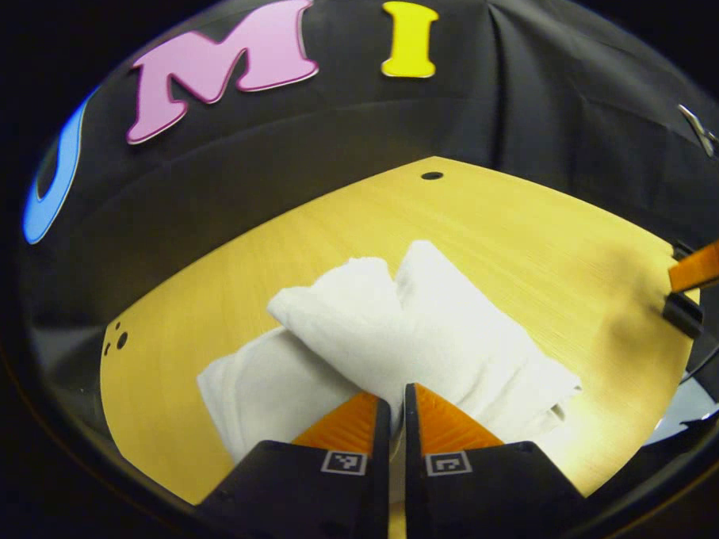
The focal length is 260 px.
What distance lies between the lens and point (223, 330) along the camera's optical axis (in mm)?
318

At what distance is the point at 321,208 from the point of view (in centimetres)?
53.0

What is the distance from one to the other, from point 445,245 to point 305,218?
0.985ft

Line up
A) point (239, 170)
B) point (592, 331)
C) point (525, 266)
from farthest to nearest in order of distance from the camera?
point (239, 170)
point (525, 266)
point (592, 331)

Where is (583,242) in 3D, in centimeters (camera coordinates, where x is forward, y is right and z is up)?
(27.5, 34.1, 5.1)

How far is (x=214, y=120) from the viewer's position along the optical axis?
0.312m

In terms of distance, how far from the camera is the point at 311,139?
452 millimetres

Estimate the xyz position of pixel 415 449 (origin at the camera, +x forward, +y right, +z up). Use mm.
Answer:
(69, 17, -75)

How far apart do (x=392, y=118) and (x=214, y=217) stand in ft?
1.531

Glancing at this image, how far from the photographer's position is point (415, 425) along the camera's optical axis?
0.087m

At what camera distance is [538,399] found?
0.131m

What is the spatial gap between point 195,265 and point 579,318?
681mm

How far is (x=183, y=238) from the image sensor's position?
0.434 metres

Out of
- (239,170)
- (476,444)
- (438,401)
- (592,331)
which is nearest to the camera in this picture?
(476,444)

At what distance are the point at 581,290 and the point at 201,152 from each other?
62.7cm

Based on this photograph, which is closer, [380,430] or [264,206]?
[380,430]

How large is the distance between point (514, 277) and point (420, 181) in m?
0.370

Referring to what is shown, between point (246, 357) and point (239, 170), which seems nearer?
point (246, 357)

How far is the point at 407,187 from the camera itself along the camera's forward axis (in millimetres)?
524

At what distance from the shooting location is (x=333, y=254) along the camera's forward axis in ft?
1.284

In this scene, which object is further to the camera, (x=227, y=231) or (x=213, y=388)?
(x=227, y=231)

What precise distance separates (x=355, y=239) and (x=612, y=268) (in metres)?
0.403

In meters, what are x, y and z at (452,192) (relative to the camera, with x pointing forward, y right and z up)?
(0.476, 0.187, 0.183)
